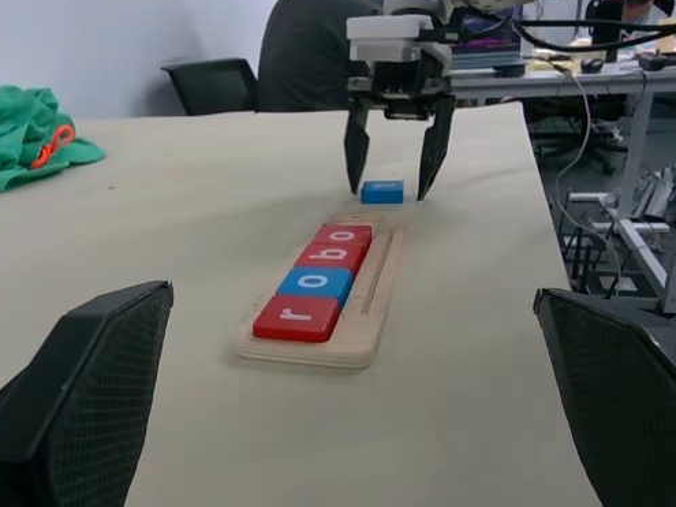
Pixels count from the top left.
Weighing the spot at pixel (x=67, y=420) against the spot at pixel (x=430, y=34) for camera distance, the nearer is the spot at pixel (x=67, y=420).
From where the picture was taken, the spot at pixel (x=634, y=481) is about 7 cm away.
From the viewpoint, the spot at pixel (x=45, y=100) is farther than the spot at pixel (x=429, y=237) by approximately 25 cm.
The picture puts the spot at pixel (x=626, y=73) at a depth of 122 cm.
Measured from the camera, the spot at pixel (x=112, y=420) is 7 cm away.
